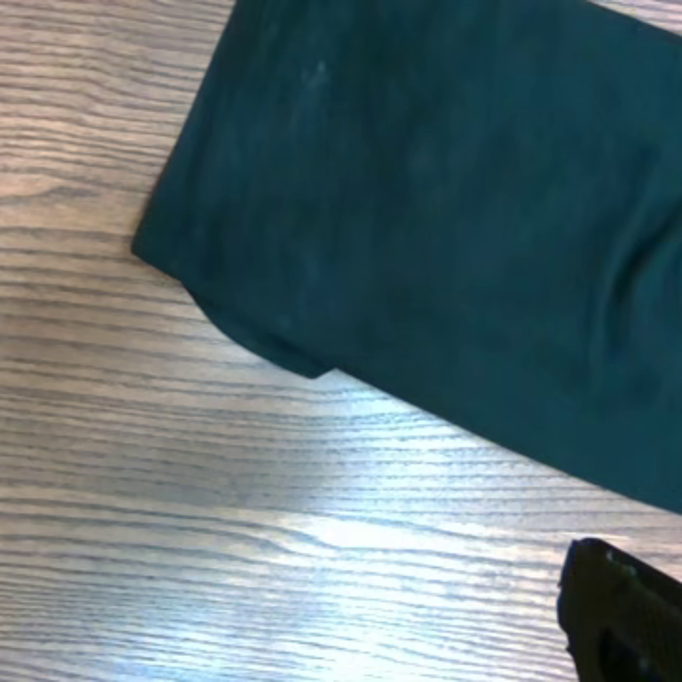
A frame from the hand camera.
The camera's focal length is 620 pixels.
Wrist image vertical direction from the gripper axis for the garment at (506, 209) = up
